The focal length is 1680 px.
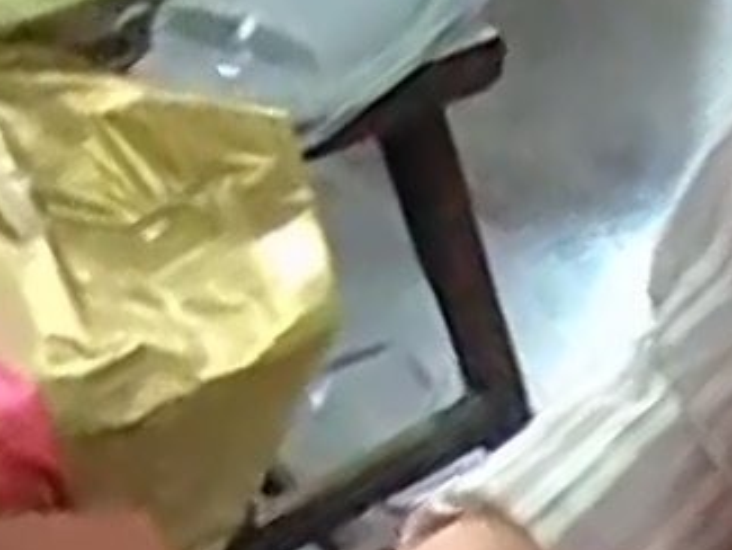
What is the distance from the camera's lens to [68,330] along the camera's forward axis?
0.606m

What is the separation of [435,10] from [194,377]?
30.8cm

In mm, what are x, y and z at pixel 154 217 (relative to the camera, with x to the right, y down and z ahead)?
(-91, -25, 727)

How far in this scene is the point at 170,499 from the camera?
0.638 m

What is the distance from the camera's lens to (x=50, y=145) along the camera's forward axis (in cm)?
75.7

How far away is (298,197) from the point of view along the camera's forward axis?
0.739 metres

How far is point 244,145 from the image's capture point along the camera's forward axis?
0.742 m

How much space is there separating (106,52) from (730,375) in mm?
524

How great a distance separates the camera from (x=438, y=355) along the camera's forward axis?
146.2 centimetres

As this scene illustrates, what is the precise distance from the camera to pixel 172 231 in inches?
28.47

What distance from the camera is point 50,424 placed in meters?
0.572

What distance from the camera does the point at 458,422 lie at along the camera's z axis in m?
1.045

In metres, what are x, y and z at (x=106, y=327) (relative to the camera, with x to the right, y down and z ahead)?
(-0.095, 0.019, 0.625)

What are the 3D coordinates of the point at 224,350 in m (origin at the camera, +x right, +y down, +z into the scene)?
(-0.054, 0.028, 0.645)

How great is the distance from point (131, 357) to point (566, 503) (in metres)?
0.279
